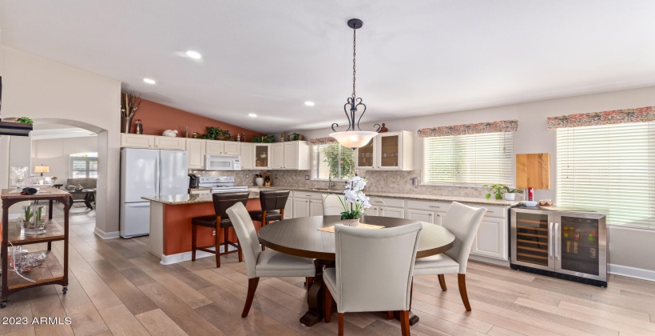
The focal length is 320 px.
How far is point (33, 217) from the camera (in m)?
2.998
